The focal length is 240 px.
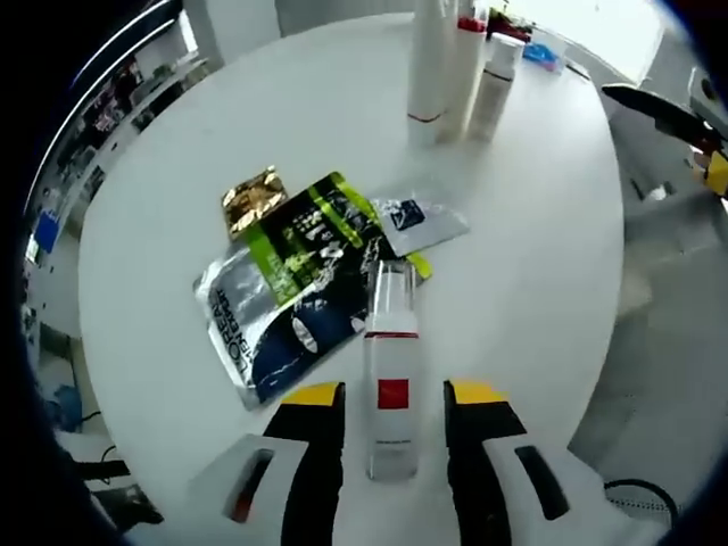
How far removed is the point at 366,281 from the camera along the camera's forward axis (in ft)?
0.509

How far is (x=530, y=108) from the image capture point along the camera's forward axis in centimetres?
25.2

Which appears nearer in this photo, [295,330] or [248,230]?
[295,330]

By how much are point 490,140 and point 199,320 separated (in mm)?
323

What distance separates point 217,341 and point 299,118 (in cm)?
25.5

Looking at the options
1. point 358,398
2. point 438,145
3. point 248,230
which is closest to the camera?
point 358,398

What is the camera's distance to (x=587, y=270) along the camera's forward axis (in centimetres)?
16.0

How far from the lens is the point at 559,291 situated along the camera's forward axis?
6.05 inches

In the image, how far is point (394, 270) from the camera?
0.135m

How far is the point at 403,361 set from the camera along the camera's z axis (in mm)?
113

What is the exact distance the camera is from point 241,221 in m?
0.175

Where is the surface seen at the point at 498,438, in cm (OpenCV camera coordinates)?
(3.6, 5.1, 5.9)

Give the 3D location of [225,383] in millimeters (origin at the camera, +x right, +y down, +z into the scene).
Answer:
(-115, 74, 132)

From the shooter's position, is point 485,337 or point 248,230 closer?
point 485,337

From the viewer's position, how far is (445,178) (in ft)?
0.620

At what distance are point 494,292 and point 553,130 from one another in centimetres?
29.1

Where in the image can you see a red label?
(389, 387)

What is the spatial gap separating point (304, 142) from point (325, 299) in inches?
6.75
